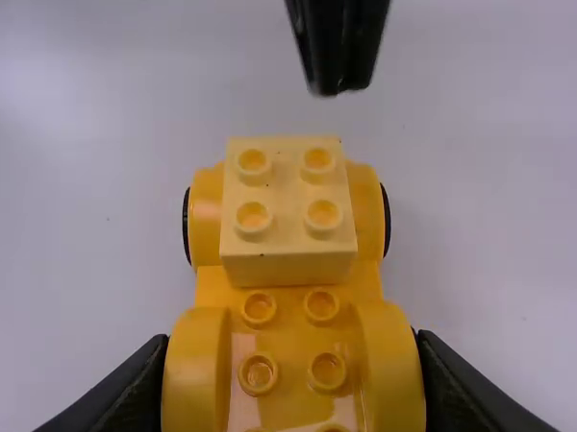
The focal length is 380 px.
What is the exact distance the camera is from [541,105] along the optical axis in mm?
176

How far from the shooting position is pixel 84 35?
0.217 metres

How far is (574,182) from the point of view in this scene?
0.482 feet

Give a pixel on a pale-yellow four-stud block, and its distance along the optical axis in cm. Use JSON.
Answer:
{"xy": [288, 208], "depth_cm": 8.7}

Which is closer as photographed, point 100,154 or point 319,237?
point 319,237

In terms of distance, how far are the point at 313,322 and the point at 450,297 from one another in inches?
2.20

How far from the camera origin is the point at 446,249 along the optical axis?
0.130 metres

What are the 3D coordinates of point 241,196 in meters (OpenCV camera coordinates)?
(-0.011, -0.005, 0.089)

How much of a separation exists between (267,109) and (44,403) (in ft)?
0.448

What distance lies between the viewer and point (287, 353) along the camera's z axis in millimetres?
85

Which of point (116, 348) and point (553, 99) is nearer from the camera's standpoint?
point (116, 348)

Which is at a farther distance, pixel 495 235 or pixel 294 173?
pixel 495 235

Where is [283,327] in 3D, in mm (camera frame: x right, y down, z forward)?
(-1, 26, 89)

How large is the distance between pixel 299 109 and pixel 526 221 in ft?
0.342

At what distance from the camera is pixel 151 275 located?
0.126 meters

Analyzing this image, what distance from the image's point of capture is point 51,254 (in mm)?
131

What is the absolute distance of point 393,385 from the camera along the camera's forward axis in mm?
74

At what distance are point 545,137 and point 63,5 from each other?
11.23 inches
